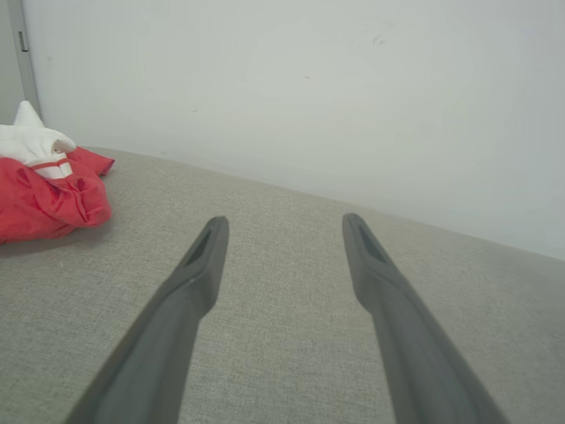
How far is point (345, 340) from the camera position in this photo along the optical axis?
0.251m

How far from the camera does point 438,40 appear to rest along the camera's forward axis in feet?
1.594

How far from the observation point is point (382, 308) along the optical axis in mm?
71

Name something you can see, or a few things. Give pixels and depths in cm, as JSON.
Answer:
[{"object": "garment", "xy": [6, 194], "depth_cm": 24.0}]

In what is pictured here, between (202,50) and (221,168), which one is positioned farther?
(221,168)

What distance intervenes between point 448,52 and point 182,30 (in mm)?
493

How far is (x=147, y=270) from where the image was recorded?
10.77 inches

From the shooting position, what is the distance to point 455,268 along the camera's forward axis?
37.8cm

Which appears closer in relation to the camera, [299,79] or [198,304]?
[198,304]

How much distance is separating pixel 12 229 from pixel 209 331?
0.603 ft

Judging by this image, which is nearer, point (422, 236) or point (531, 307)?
point (531, 307)

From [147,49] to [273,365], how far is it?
1.958ft

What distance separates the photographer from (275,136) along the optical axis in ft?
2.004

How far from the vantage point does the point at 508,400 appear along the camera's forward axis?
23.4 cm

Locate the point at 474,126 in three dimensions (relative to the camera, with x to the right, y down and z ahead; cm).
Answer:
(38.9, -17.3, 55.2)

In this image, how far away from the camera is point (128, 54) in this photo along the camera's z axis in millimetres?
560

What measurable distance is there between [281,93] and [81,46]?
403mm

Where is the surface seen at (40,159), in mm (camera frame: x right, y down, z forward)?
(-202, -44, 243)
